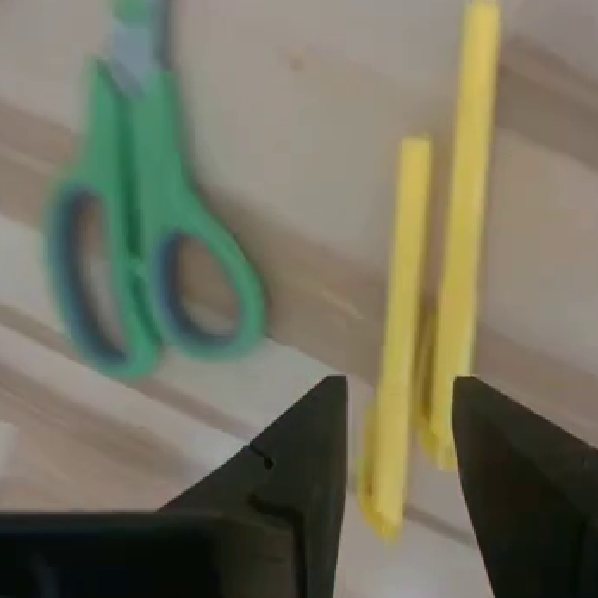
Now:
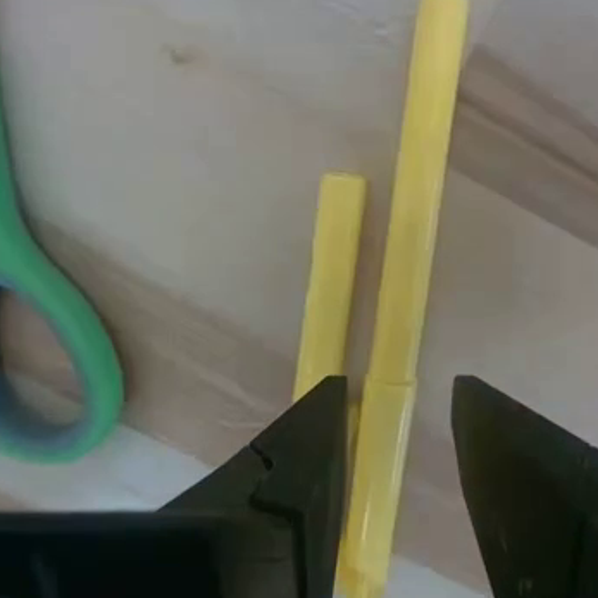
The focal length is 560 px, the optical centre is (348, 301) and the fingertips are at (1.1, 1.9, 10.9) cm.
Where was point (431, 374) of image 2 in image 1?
[492, 285]
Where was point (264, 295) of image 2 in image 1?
[362, 228]
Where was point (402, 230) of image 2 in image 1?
[462, 180]
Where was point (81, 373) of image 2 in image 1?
[236, 297]
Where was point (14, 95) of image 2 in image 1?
[188, 102]
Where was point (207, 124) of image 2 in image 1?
[316, 108]
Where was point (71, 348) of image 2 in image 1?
[229, 280]
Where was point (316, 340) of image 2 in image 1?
[400, 264]
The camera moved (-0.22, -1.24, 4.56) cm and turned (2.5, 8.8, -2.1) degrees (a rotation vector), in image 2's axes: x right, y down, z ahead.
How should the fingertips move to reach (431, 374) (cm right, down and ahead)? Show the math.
Same point in image 1: (492, 285)
Lens distortion: small
Corrected for the turn = (492, 285) rotated by (-2.5, -8.8, 2.1) degrees = (403, 313)
Shift in y = 313 - 374 = -61 px
Pixels from centre = 313 - 301 = 12 px
Depth = (focal length * move down - pixels from centre * move ahead) / shift = (560 * (-1.24) - 12 * 4.56) / (-61) = (-694.4 - 54.72) / (-61) = -749.12 / (-61) = 12.3 cm
Right of the camera = (x - centre x) * depth / focal length = (431 - 348) * 12.3 / 560 = 1.8 cm
Down from the camera = (y - centre y) * depth / focal length = (374 - 301) * 12.3 / 560 = 1.6 cm
Offset = (right, down, depth) - fingertips = (1.8, 1.6, 12.3) - (1.1, 1.9, 10.9) = (0.7, -0.3, 1.4) cm
If I closed now, would that point be between the fingertips? maybe
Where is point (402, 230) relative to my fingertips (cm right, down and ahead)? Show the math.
Same point in image 1: (462, 180)
Lens distortion: small
Corrected for the turn = (462, 180) rotated by (-2.5, -8.8, 2.1) degrees = (378, 210)
Shift in x = 378 - 402 = -24 px
Pixels from centre = 378 - 348 = 30 px
Depth = (focal length * move right - pixels from centre * move ahead) / shift = (560 * (-0.22) - 30 * 4.56) / (-24) = (-123.2 - 136.8) / (-24) = -260 / (-24) = 10.8 cm
Right of the camera = (x - centre x) * depth / focal length = (402 - 348) * 10.8 / 560 = 1.0 cm
Down from the camera = (y - centre y) * depth / focal length = (230 - 301) * 10.8 / 560 = -1.4 cm
Offset = (right, down, depth) - fingertips = (1.0, -1.4, 10.8) - (1.1, 1.9, 10.9) = (-0.1, -3.3, -0.1) cm
If I closed now, would that point be between the fingertips? no
